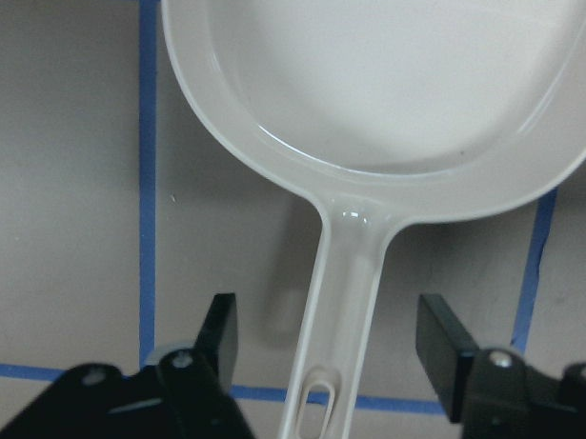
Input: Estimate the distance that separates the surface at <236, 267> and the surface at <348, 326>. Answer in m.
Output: About 0.12 meters.
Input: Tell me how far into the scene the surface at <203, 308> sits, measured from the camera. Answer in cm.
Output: About 29 centimeters.
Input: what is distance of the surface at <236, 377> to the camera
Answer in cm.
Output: About 30 centimeters.
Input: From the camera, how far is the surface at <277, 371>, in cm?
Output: About 30 centimeters.
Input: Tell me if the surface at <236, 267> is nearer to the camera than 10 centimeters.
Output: No.
